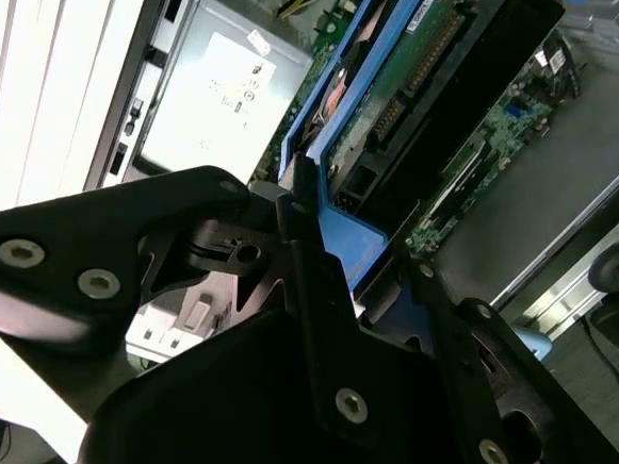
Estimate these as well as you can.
How much distance separates the camera from the spot at [275, 201]?
~12.0 cm
Is the spot at [311, 367] farther from the camera than the spot at [586, 23]?
No
distance from camera to the spot at [449, 117]?
~12.1 cm
